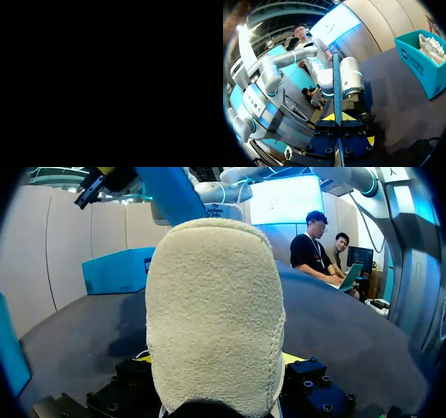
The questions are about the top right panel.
farther from camera: the surface at 356,128 than the surface at 369,90?
no

Estimate depth: the insole @ 337,87. (in cm) Say it as you would aloud.
nine centimetres

How far does the camera sit from the surface at 311,90, in cm? Say it as you would aloud.
two hundred fifteen centimetres

am i right that the surface at 397,87 is further from camera than the surface at 332,130
yes

Would you say the surface at 310,86 is behind the surface at 378,32, depth-wise, from the camera's view?
yes

I want to know how far the surface at 311,90 is from the insole @ 337,87. (in cm) Say it as you would aloud.
two hundred twenty-four centimetres

how far between the surface at 310,86 and the surface at 369,90
(in cm) Say it as you would aloud.
two hundred forty-four centimetres

